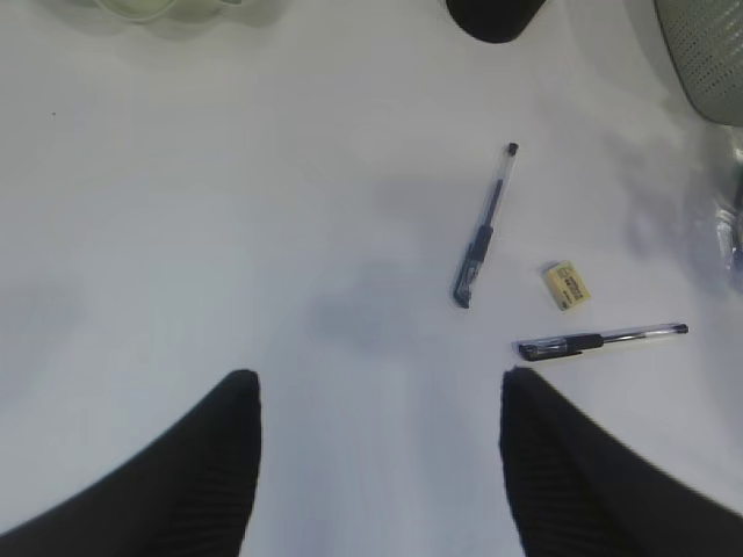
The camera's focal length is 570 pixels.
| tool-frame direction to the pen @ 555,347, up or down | Down. |
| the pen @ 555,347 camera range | 414mm. |
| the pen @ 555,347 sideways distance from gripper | 128mm right. |
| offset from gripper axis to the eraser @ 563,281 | 140mm right / 98mm down. |
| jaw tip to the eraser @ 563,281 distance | 341mm. |
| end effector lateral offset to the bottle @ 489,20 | 93mm right. |
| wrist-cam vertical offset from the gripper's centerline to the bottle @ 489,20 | 86mm up. |
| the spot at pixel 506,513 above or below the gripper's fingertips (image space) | Below. |
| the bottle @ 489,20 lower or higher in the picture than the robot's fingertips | Higher. |
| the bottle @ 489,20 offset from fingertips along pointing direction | 422mm. |
